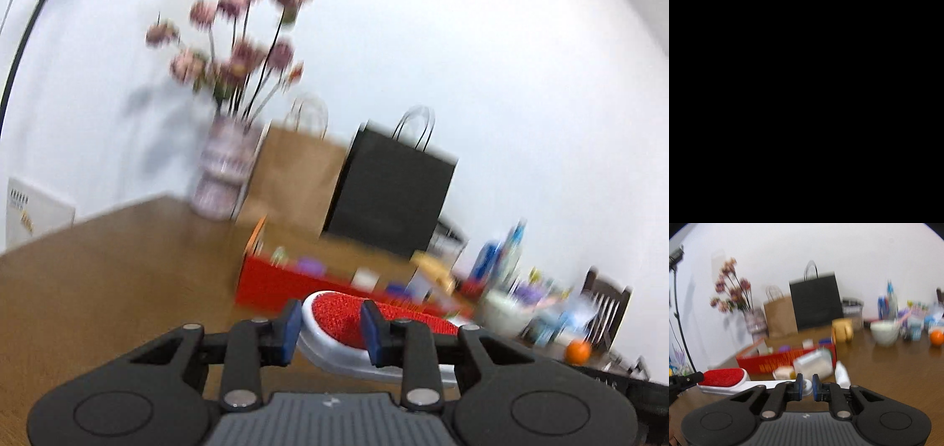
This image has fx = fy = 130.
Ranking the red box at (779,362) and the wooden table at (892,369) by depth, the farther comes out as the red box.
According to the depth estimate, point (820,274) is 27 inches from the camera.
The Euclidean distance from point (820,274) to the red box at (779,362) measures 24 inches.
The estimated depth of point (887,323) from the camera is 18 inches.
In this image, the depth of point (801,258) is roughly 26 inches.
